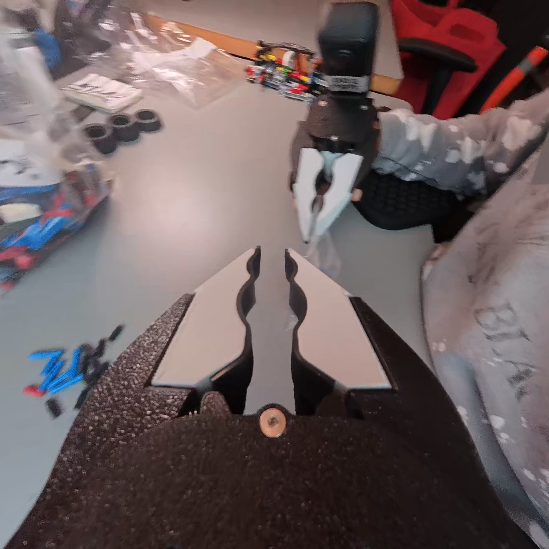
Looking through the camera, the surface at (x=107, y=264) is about 10.2 inches away.
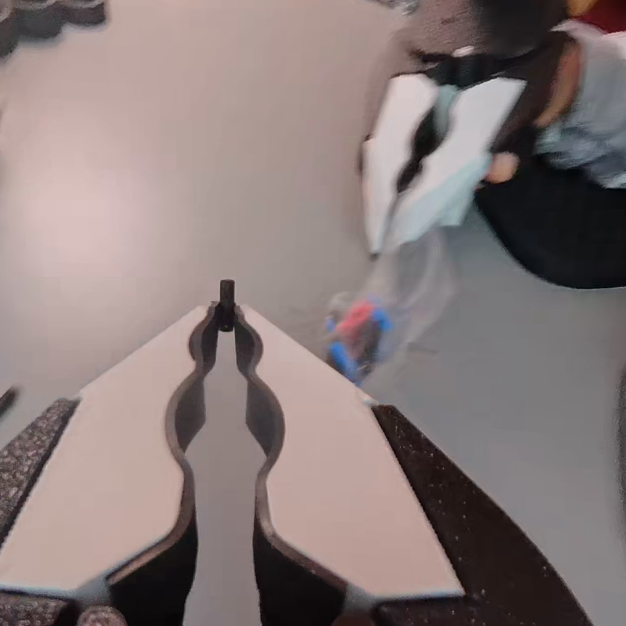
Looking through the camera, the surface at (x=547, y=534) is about 10.1 inches away.
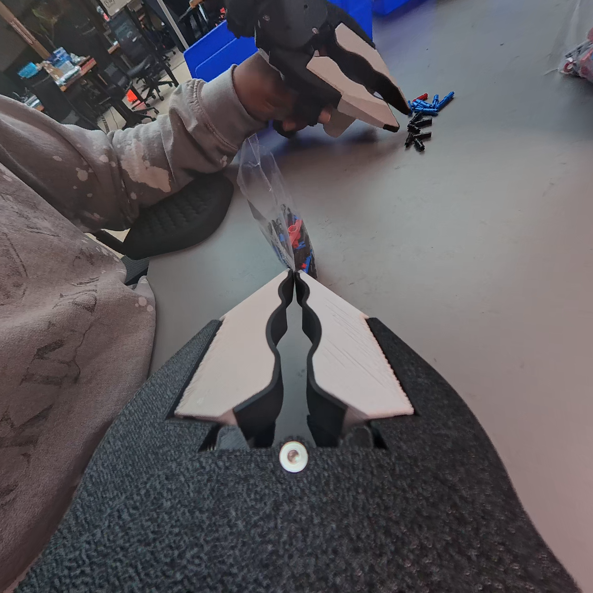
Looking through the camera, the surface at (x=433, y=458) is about 2.2 inches away.
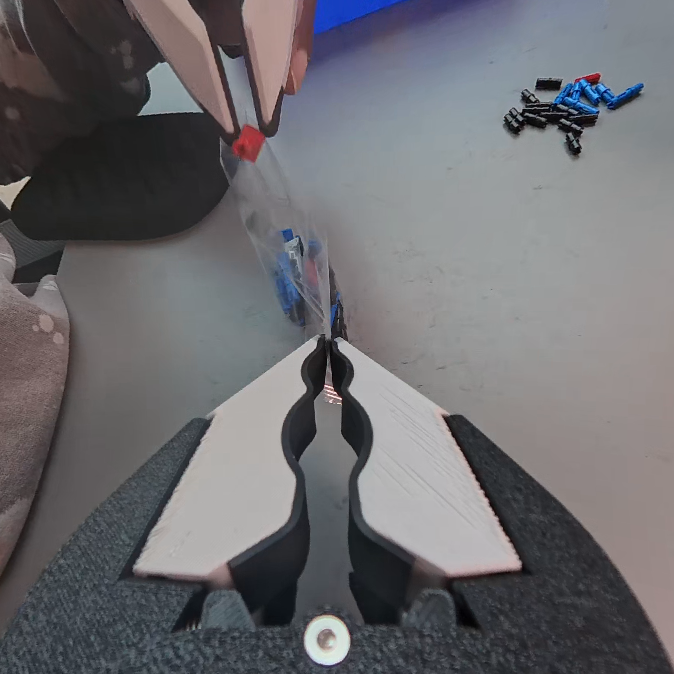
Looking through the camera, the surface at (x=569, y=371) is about 7.0 inches away.
